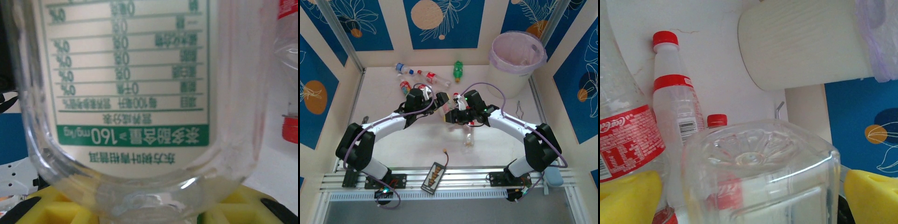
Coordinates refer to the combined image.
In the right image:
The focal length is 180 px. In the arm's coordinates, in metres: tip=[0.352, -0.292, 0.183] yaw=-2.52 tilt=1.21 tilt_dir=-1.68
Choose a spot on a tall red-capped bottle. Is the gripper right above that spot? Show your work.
Tall red-capped bottle: at (674, 102)
Spot straight below the gripper: (601, 178)
Offset right in the image ≈ 0.033 m
Offset up in the image ≈ 0.076 m
Image right, in the arm's axes = (cos(yaw), sin(yaw)) = (cos(-2.52), sin(-2.52)) = (-0.813, -0.582)
Image up, in the arm's axes = (-sin(yaw), cos(yaw)) = (0.582, -0.813)
Move = offset right * image right + offset up * image up = 0.033 * (-0.813, -0.582) + 0.076 * (0.582, -0.813) = (0.017, -0.081) m
Target = tip + move = (0.352, -0.292) + (0.017, -0.081) = (0.369, -0.373) m
Length of the move = sqrt(0.017^2 + (-0.081)^2) = 0.083 m
Lined up (within 0.02 m)? 0.083 >= 0.02, so no
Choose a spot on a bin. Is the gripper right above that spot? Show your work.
Bin: at (804, 42)
Spot straight below the gripper: (601, 178)
Offset right in the image ≈ 0.216 m
Offset up in the image ≈ 0.240 m
Image right, in the arm's axes = (cos(yaw), sin(yaw)) = (cos(-2.52), sin(-2.52)) = (-0.813, -0.582)
Image up, in the arm's axes = (-sin(yaw), cos(yaw)) = (0.582, -0.813)
Move = offset right * image right + offset up * image up = 0.216 * (-0.813, -0.582) + 0.240 * (0.582, -0.813) = (-0.036, -0.321) m
Target = tip + move = (0.352, -0.292) + (-0.036, -0.321) = (0.316, -0.613) m
Length of the move = sqrt((-0.036)^2 + (-0.321)^2) = 0.323 m
Lined up (within 0.02 m)? 0.323 >= 0.02, so no
